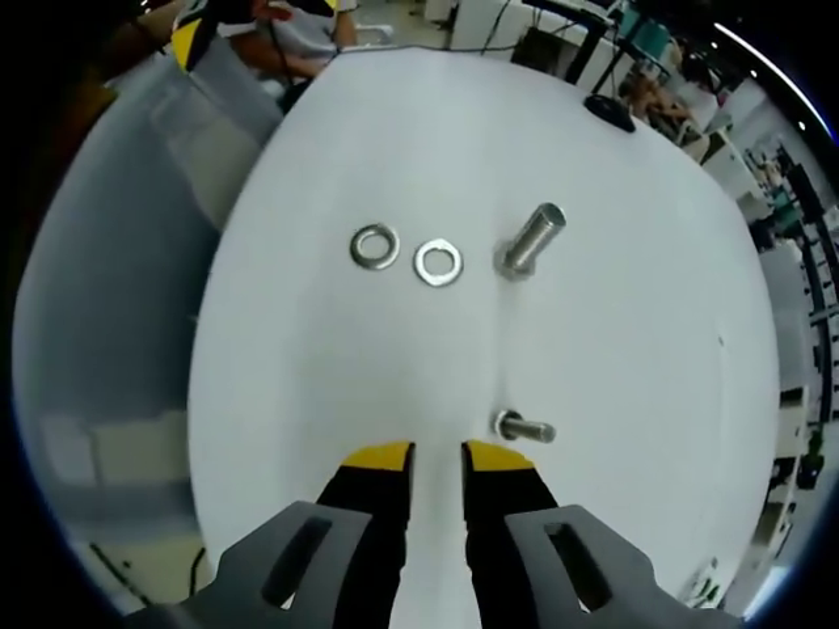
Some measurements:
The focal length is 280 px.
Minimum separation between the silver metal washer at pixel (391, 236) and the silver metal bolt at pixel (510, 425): 0.121 meters
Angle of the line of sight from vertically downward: 16°
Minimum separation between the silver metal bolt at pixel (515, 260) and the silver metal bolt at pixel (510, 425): 0.091 meters
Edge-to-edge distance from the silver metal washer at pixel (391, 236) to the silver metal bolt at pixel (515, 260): 0.071 meters
